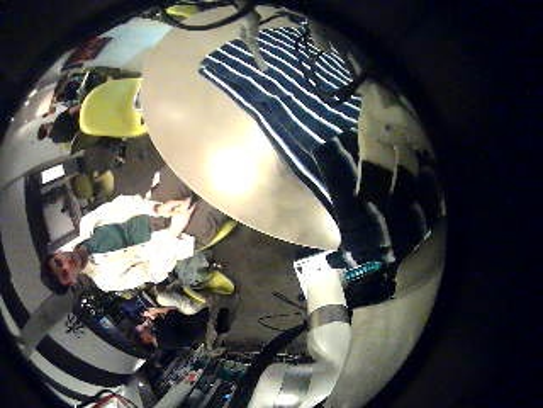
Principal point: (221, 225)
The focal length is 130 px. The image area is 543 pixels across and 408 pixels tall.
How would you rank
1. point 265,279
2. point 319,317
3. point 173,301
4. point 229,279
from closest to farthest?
point 319,317
point 173,301
point 265,279
point 229,279

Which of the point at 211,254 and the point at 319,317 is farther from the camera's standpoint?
the point at 211,254

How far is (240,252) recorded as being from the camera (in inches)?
50.64

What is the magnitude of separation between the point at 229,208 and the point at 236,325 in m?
2.587

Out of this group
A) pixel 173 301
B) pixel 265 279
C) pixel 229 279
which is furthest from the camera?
pixel 229 279

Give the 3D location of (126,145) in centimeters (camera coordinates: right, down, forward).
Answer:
(-134.9, -115.3, 133.8)

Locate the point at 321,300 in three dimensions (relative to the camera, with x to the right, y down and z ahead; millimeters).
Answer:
(211, 156, 198)

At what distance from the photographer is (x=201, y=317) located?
1045 mm

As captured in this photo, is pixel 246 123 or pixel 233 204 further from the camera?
pixel 233 204

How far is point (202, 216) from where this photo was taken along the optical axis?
562mm

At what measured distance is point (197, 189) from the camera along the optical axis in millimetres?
275

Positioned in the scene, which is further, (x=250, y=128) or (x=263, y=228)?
(x=263, y=228)

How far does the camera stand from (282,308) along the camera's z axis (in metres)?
1.359

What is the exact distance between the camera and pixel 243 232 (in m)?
1.176

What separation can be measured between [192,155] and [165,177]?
0.358 metres

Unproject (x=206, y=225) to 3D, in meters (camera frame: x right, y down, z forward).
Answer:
(-0.068, -0.005, 0.571)

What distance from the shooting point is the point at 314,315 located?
18.8 cm

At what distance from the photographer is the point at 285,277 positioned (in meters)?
1.173

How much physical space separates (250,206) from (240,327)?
2615 mm

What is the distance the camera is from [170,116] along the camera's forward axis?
22.3 centimetres

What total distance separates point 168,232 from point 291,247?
99.2 cm

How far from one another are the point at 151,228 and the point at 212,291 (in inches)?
49.66

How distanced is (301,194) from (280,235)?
3.46 inches
